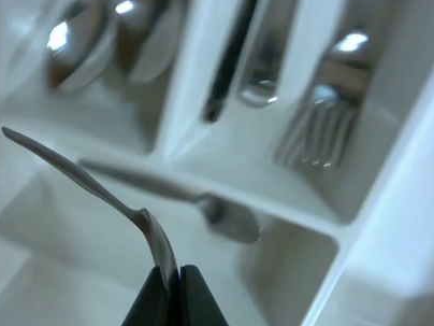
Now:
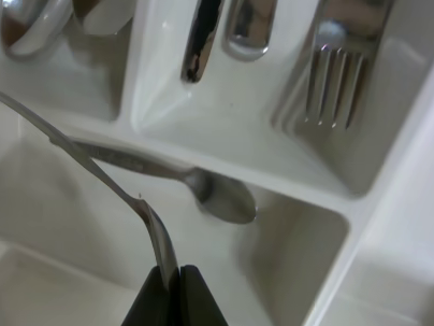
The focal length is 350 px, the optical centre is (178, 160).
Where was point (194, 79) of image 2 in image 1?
[213, 120]
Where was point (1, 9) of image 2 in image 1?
[47, 52]
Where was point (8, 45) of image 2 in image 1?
[56, 83]
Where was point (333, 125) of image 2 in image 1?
[325, 165]
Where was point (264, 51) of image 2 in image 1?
[271, 100]
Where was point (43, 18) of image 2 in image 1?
[86, 63]
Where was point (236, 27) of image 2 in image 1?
[249, 81]
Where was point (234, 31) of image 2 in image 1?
[247, 84]
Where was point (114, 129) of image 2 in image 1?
[145, 159]
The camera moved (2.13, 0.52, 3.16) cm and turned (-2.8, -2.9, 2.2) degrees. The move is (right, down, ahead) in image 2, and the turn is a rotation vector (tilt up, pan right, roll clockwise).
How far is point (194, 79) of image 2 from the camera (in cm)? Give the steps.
Same point in image 1: (213, 120)
Lens distortion: small
Corrected for the turn = (213, 120) rotated by (2.8, 2.9, -2.2) degrees = (229, 101)
Parallax in x = 229 - 194 = 35 px
Pixels from centre = 229 - 178 = 51 px
Depth = (focal length * move right - pixels from centre * move ahead) / parallax = (350 * 2.13 - 51 * 3.16) / 35 = (745.5 - 161.16) / 35 = 584.34 / 35 = 16.7 cm
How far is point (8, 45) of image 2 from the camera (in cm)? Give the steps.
Same point in image 1: (56, 83)
Lens distortion: small
Corrected for the turn = (56, 83) rotated by (2.8, 2.9, -2.2) degrees = (71, 71)
Parallax in x = 71 - 8 = 63 px
Pixels from centre = 71 - 178 = -107 px
Depth = (focal length * move right - pixels from centre * move ahead) / parallax = (350 * 2.13 - (-107) * 3.16) / 63 = (745.5 - (-338.12)) / 63 = 1083.62 / 63 = 17.2 cm
